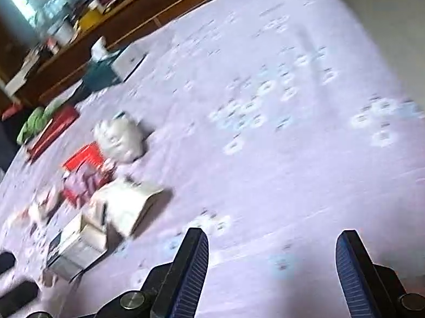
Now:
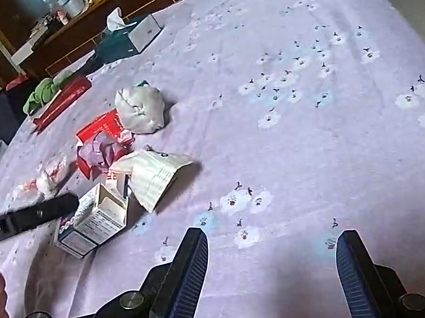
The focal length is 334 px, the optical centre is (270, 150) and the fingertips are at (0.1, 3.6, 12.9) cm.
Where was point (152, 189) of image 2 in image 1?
[126, 217]
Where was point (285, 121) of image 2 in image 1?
[248, 146]
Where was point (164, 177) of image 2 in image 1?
[137, 205]
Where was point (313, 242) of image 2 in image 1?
[268, 263]
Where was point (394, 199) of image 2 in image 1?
[344, 218]
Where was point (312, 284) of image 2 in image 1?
[269, 302]
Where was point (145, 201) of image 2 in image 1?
[121, 228]
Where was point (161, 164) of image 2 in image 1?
[134, 193]
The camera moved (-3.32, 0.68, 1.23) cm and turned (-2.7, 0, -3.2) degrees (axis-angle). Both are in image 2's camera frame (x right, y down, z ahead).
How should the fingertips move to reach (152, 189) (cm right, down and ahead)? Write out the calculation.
In image 1: (126, 217)
Lens distortion: too large to triangulate
Depth ≈ 27.1 cm
Right of the camera ≈ -10.1 cm
Down from the camera ≈ 3.4 cm
From the fingertips = (right, down, depth) − fingertips = (-10.1, 3.4, 27.1) − (0.1, 3.6, 12.9) = (-10.2, -0.2, 14.2) cm
Would the fingertips close on that exact spot? no
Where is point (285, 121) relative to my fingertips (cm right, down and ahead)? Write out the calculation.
In image 1: (248, 146)
Lens distortion: small
With the camera's turn undone = (248, 146) rotated by (2.7, 0, 3.2) degrees = (249, 129)
Parallax in x = 249 − 285 = -36 px
Pixels from centre = 249 − 270 = -21 px
Depth = (focal length × move right − pixels from centre × move ahead) ÷ parallax = (334 × (-3.32) − (-21) × 1.23) ÷ (-36) = (-1108.88 − (-25.83)) ÷ (-36) = -1083.05 ÷ (-36) = 30.1 cm
Right of the camera = (x − centre x) × depth ÷ focal length = (285 − 270) × 30.1 ÷ 334 = 1.4 cm
Down from the camera = (y − centre y) × depth ÷ focal length = (121 − 150) × 30.1 ÷ 334 = -2.6 cm
From the fingertips = (right, down, depth) − fingertips = (1.4, -2.6, 30.1) − (0.1, 3.6, 12.9) = (1.3, -6.2, 17.2) cm
Would the fingertips close on that exact spot? no
